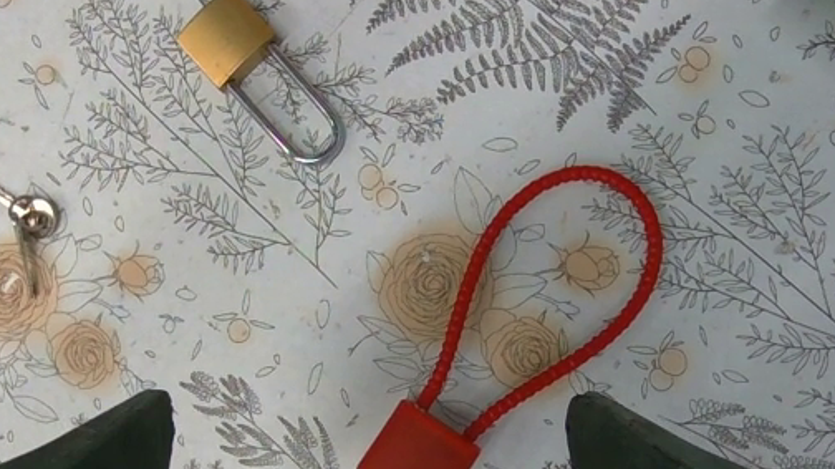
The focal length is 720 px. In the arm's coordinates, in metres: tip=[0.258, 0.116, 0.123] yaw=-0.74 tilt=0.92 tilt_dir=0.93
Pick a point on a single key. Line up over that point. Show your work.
Single key: pixel (25, 217)
Spot straight below the gripper: (415, 382)
Offset right in the picture: about -0.157 m
Offset up in the picture: about 0.067 m
Picture right, in the arm's axes = (cos(yaw), sin(yaw)) = (cos(-0.74), sin(-0.74)) = (0.738, -0.674)
Picture up, in the arm's axes = (-sin(yaw), cos(yaw)) = (0.674, 0.738)
Move = offset right * picture right + offset up * picture up = -0.157 * (0.738, -0.674) + 0.067 * (0.674, 0.738) = (-0.071, 0.155) m
New position = tip + move = (0.258, 0.116) + (-0.071, 0.155) = (0.187, 0.271) m
Length of the move = sqrt((-0.071)^2 + 0.155^2) = 0.170 m
Lined up to begin with (within 0.02 m)? 0.170 >= 0.02, so no
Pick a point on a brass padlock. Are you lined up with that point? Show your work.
Brass padlock: pixel (224, 40)
Spot straight below the gripper: (415, 382)
Offset right in the picture: about -0.068 m
Offset up in the picture: about 0.128 m
Picture right, in the arm's axes = (cos(yaw), sin(yaw)) = (cos(-0.74), sin(-0.74)) = (0.738, -0.674)
Picture up, in the arm's axes = (-sin(yaw), cos(yaw)) = (0.674, 0.738)
Move = offset right * picture right + offset up * picture up = -0.068 * (0.738, -0.674) + 0.128 * (0.674, 0.738) = (0.036, 0.140) m
New position = tip + move = (0.258, 0.116) + (0.036, 0.140) = (0.294, 0.256) m
Length of the move = sqrt(0.036^2 + 0.140^2) = 0.145 m
Lined up (within 0.02 m)? 0.145 >= 0.02, so no
